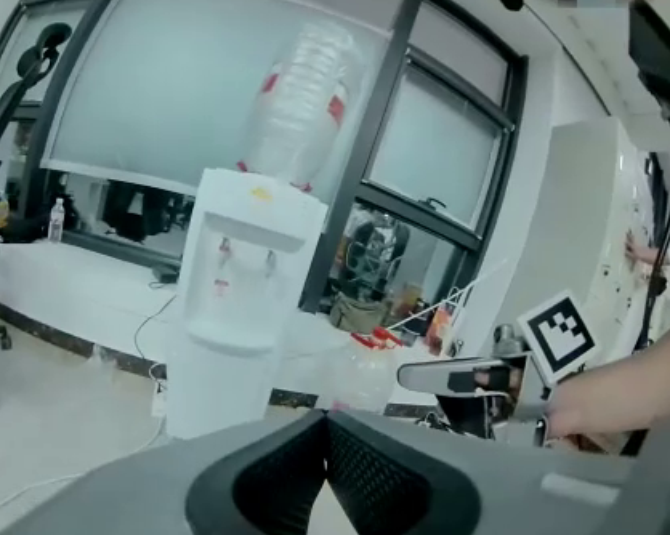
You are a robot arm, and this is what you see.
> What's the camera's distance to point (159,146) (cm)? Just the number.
94.9
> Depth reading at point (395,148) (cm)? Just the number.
121.1
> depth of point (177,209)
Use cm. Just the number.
106.1
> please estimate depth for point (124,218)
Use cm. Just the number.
99.7
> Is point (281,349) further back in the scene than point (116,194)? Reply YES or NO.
NO
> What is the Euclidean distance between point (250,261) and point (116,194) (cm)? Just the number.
105.3
